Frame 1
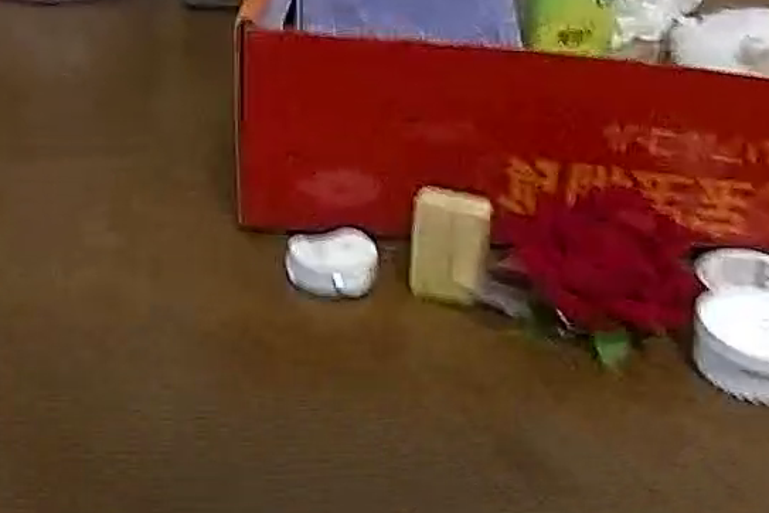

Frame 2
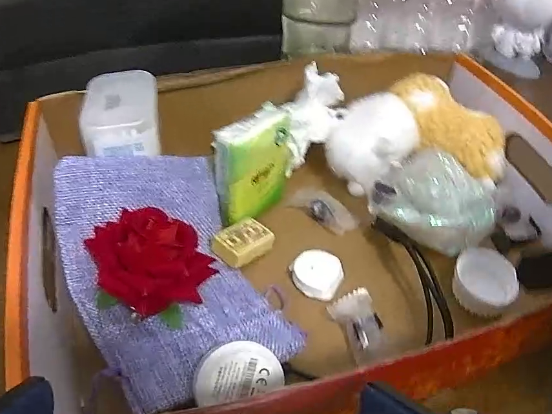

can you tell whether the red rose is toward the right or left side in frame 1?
right
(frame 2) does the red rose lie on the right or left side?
left
